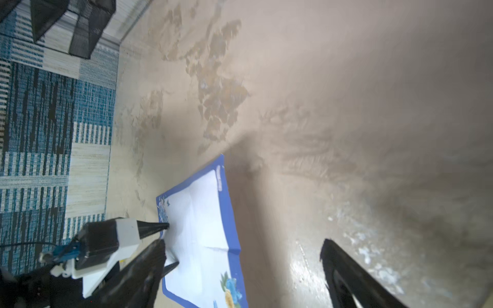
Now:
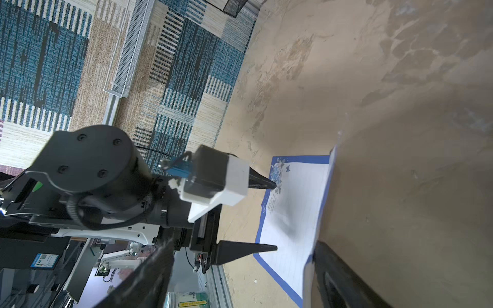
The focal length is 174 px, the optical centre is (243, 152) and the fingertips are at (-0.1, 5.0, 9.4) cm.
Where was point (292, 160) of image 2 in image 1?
[169, 193]
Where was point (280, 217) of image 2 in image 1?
[177, 246]
